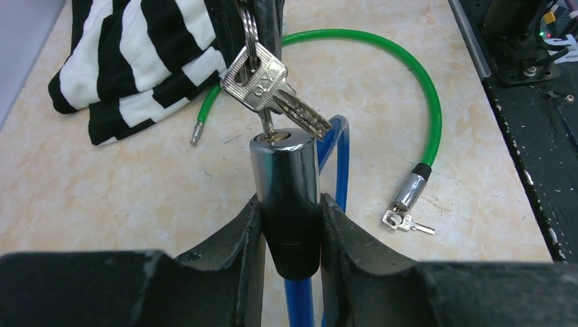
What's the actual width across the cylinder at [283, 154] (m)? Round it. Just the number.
0.02
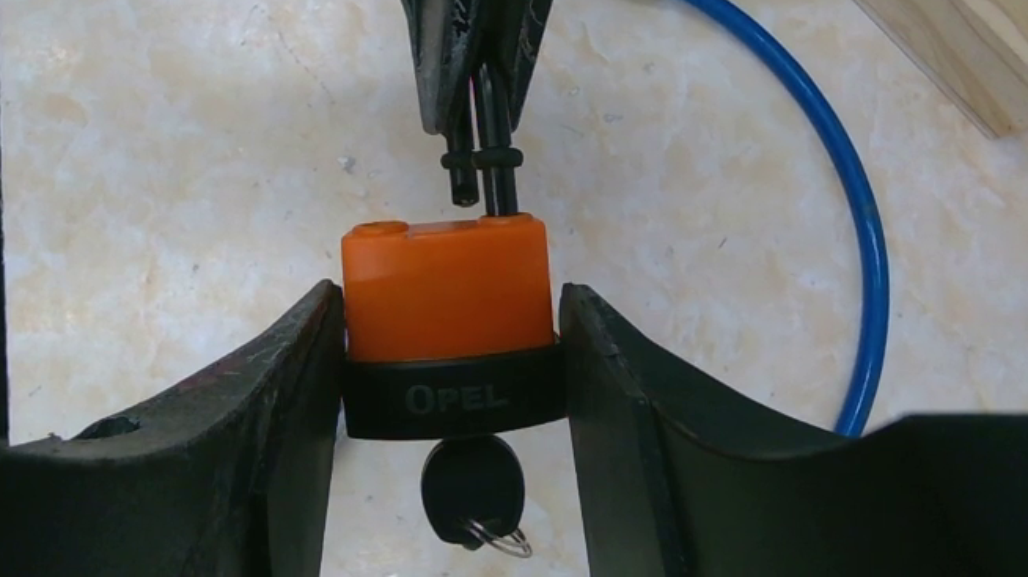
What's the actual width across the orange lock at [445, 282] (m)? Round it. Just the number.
0.03
